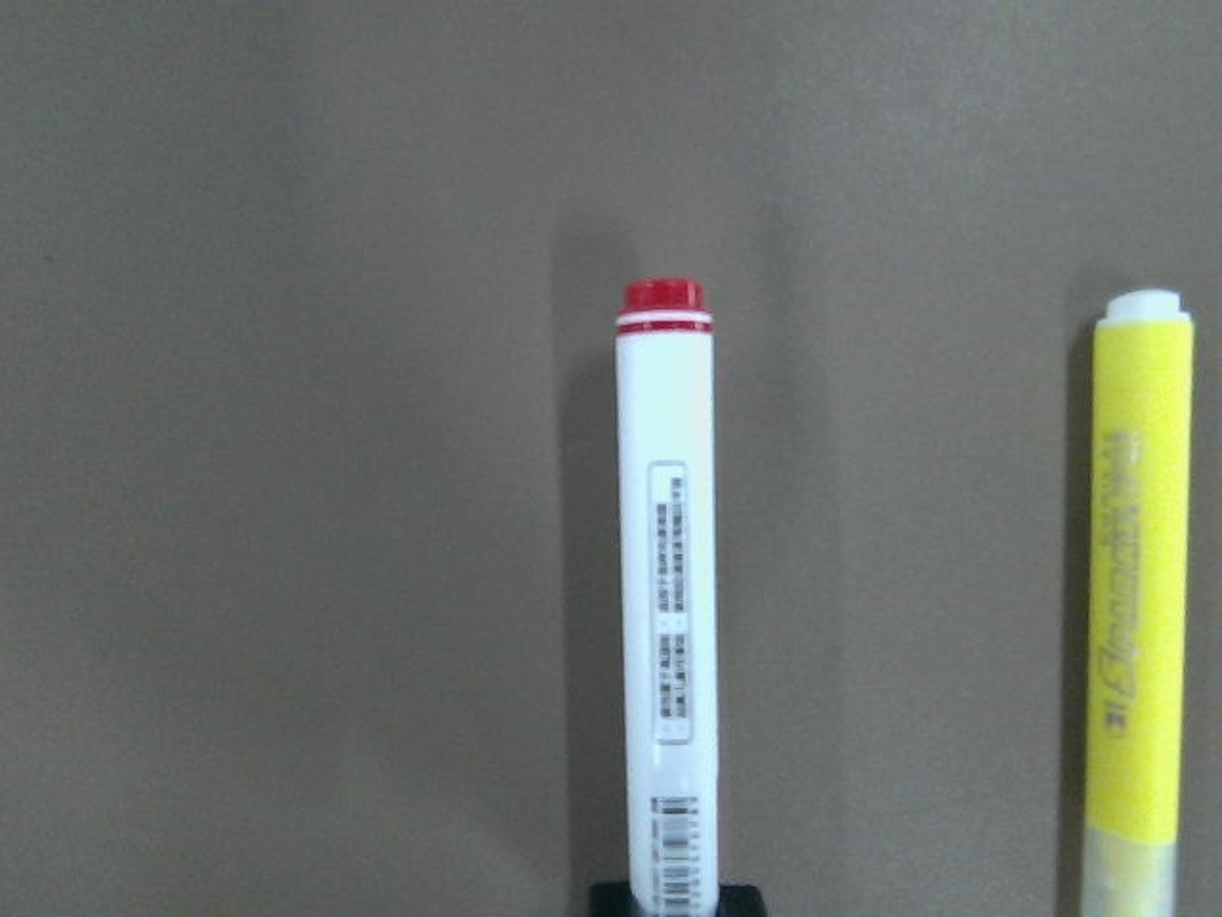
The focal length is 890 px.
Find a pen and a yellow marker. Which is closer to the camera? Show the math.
Pen: at (663, 325), depth ≈ 14.7 cm
Yellow marker: at (1142, 339), depth ≈ 17.3 cm
Comparison: 14.7 < 17.3
Closer to the camera: pen
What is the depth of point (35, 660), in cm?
18.3
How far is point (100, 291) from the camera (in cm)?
18.1
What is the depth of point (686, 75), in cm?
18.3
